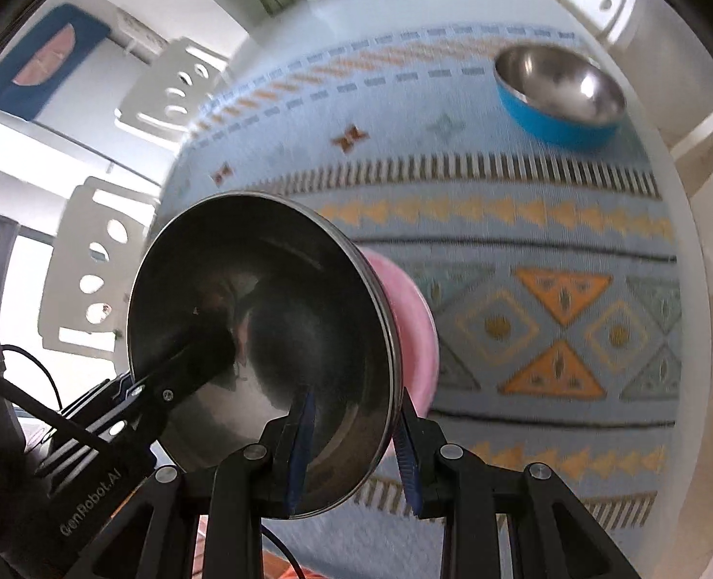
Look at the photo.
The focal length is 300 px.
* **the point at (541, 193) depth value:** 7.4 inches
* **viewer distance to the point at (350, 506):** 7.1 inches
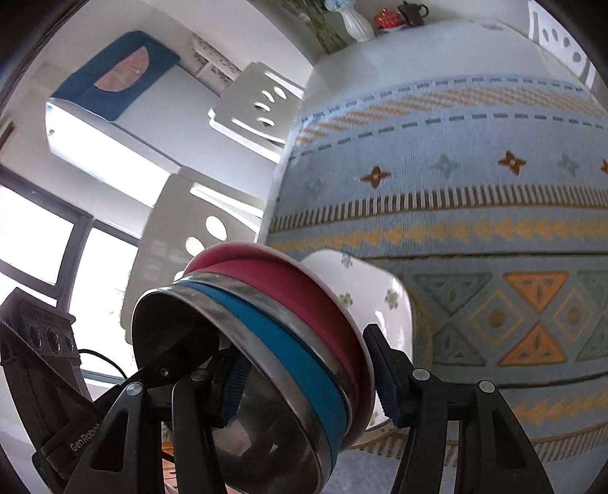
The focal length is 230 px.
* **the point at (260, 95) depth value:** 20.2 inches
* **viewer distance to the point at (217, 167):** 35.8 inches
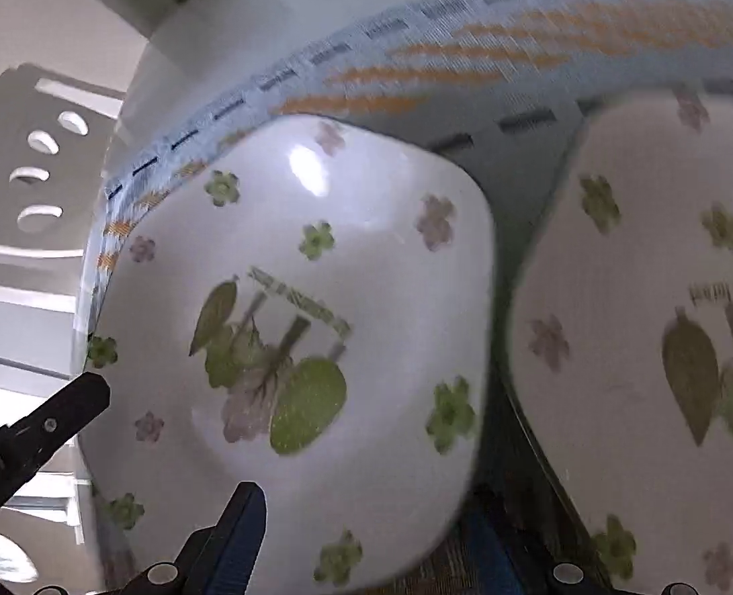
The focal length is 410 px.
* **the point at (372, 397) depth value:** 5.4 inches
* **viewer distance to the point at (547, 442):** 4.4 inches
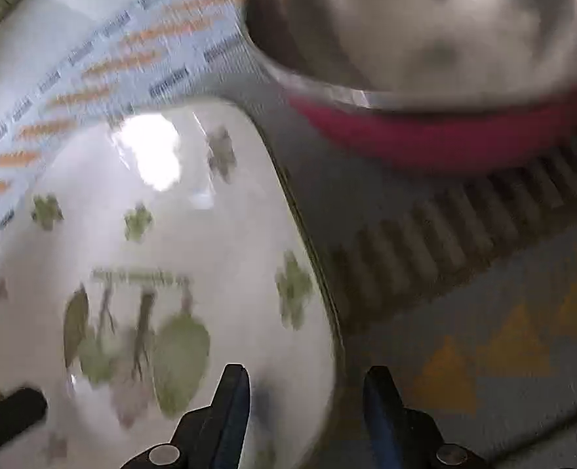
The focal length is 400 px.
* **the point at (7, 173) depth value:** 9.9 inches
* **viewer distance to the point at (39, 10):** 15.2 inches
